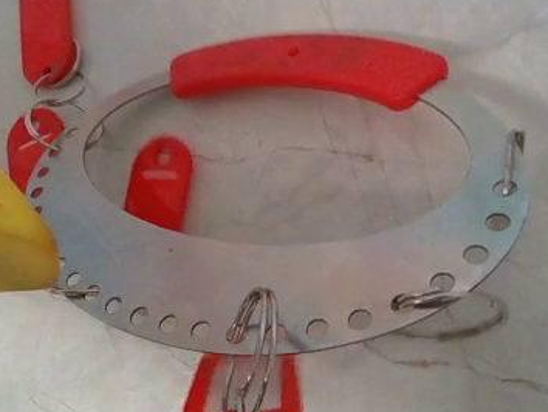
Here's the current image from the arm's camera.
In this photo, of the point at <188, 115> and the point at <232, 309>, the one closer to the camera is the point at <232, 309>.
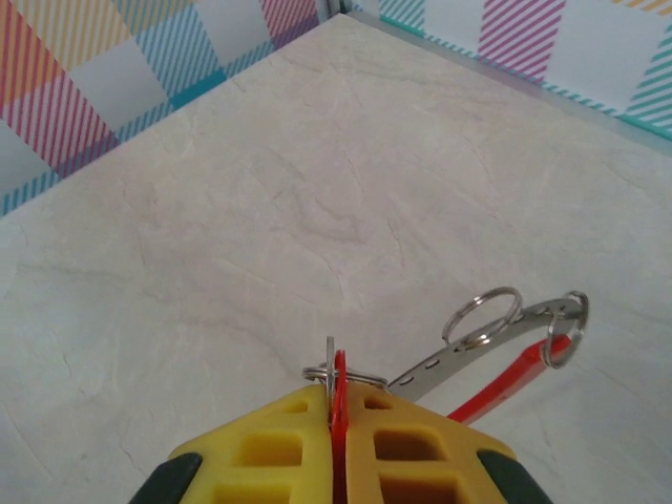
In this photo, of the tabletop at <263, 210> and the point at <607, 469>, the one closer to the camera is the point at <607, 469>.
